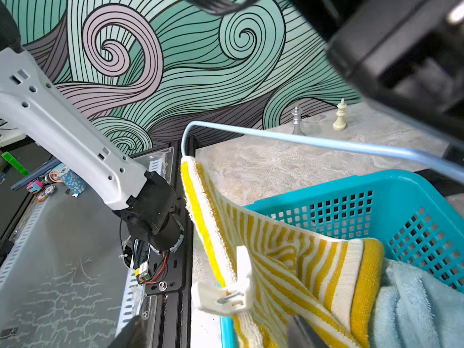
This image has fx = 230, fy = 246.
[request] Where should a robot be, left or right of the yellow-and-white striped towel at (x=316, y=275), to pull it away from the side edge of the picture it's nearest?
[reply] left
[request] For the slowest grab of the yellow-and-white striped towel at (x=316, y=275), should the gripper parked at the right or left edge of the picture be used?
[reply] left
